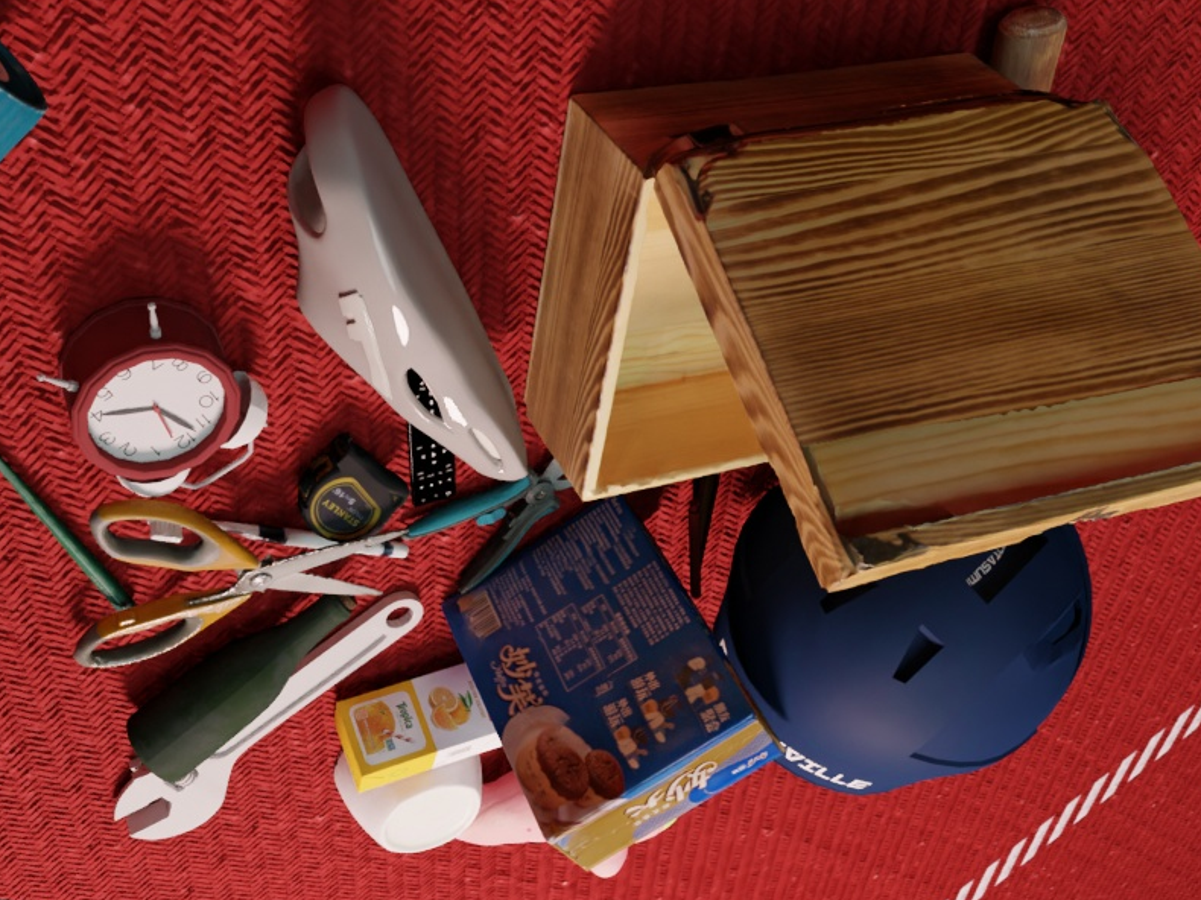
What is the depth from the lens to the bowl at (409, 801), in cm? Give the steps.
Edges: (335, 786), (482, 788)
Actual size parallel to the image plane ≈ 11.4 cm
Size in the image = √((482 − 335)² + (788 − 786)²) = 147 px
Focal length ≈ 1390 px
Distance = focal length × actual size ÷ size in the image = 1390 × 11.4 ÷ 147 = 107.8 cm
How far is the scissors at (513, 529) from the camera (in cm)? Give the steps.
Edges: (455, 590), (571, 484)
Actual size parallel to the image plane ≈ 10.7 cm
Size in the image = √((571 − 455)² + (590 − 484)²) = 157 px
Distance = focal length × actual size ÷ size in the image = 1390 × 10.7 ÷ 157 = 94.7 cm
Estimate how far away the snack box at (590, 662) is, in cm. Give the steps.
Edges: (519, 551), (676, 817)
Actual size parallel to the image plane ≈ 20.9 cm
Size in the image = √((676 − 519)² + (817 − 551)²) = 309 px
Distance = focal length × actual size ÷ size in the image = 1390 × 20.9 ÷ 309 = 94.0 cm
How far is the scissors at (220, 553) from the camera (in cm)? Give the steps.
Edges: (91, 534), (406, 534)
Actual size parallel to the image plane ≈ 19.1 cm
Size in the image = 406 − 91 = 315 px
Distance = focal length × actual size ÷ size in the image = 1390 × 19.1 ÷ 315 = 84.3 cm
